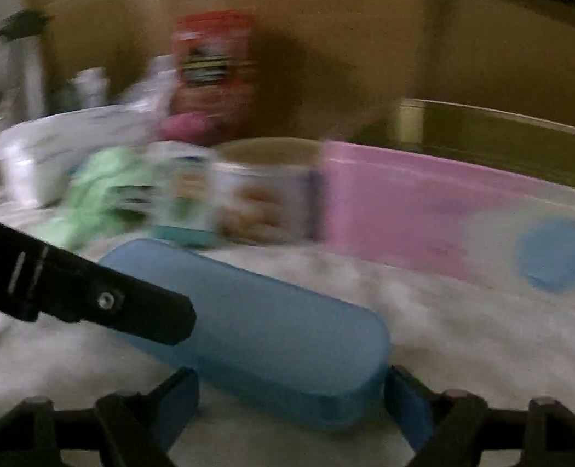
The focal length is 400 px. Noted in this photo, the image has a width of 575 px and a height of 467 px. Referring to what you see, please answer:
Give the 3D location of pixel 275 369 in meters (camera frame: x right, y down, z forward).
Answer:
(-0.003, 0.036, 0.106)

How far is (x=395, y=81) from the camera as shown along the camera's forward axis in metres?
0.53

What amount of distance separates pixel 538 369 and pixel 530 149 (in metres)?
0.36

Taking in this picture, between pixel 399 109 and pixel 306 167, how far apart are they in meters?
0.22

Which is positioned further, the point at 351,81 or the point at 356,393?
the point at 351,81

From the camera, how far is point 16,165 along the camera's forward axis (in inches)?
13.01

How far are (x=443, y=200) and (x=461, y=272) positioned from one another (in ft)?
0.14

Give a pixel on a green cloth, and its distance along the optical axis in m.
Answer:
(98,184), 0.295 m

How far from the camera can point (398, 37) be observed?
501 millimetres

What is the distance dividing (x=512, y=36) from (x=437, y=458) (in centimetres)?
54.8

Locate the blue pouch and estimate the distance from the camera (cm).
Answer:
(257, 332), 11.7 cm

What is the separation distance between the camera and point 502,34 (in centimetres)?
43.5

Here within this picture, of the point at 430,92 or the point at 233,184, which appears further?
the point at 430,92

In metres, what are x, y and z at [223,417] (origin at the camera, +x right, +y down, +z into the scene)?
(-0.025, 0.069, 0.142)

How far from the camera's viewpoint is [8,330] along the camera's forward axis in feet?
0.60

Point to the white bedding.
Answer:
(492, 364)

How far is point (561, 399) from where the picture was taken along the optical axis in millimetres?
136

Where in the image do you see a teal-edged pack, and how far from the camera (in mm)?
[185,200], 282 mm

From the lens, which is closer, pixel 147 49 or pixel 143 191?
pixel 143 191

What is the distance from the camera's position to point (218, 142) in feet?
1.70

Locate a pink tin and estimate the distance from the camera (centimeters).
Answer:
[492,217], 19.6 centimeters

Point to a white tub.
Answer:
(32,167)

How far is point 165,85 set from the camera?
57.8cm
